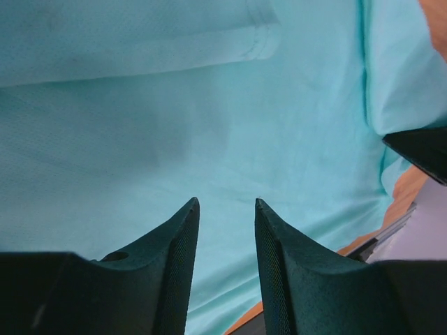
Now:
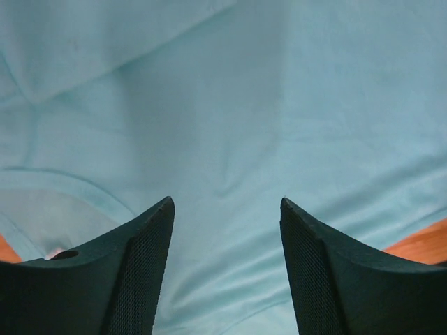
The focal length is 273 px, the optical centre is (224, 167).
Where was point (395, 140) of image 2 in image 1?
[300, 202]
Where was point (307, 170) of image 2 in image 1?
[225, 244]
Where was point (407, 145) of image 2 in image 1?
[308, 203]
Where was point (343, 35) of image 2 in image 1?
[269, 126]
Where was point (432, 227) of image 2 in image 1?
hidden
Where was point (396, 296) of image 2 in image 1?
on the gripper
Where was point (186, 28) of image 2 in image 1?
[87, 139]
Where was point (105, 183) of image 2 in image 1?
out of view
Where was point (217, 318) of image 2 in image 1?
out of view
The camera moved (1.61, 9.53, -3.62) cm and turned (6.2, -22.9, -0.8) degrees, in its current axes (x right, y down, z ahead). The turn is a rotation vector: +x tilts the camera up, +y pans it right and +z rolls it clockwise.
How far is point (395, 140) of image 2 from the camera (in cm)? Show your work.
In image 1: (300, 202)
Lens distortion: too large to triangulate
Depth ≈ 27.0 cm
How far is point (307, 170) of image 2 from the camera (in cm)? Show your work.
In image 1: (225, 244)
Lens distortion: small
With the camera's turn undone = (225, 244) rotated by (-6.2, 22.9, 0.8) degrees = (342, 287)
Disparity in y = 287 − 170 = 117 px
Pixels from centre = 287 − 167 = 120 px
Depth = (focal length × move down − pixels from centre × move ahead) / disparity = (273 × 9.53 − 120 × (-3.62)) / 117 = (2601.69 − (-434.4)) / 117 = 3036.09 / 117 = 25.9 cm
